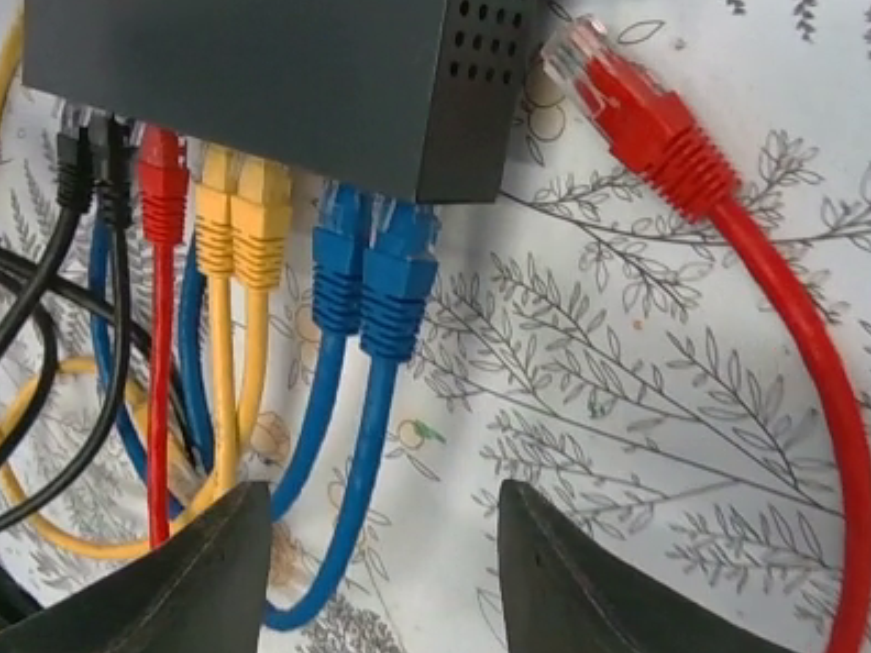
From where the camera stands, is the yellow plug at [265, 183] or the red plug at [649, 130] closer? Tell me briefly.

It looks like the red plug is nearer.

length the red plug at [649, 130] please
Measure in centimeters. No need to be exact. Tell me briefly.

I'd put the red plug at [649, 130] at 4cm.

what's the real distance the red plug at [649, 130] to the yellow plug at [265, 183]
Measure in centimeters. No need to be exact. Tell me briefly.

I'd say 9cm.

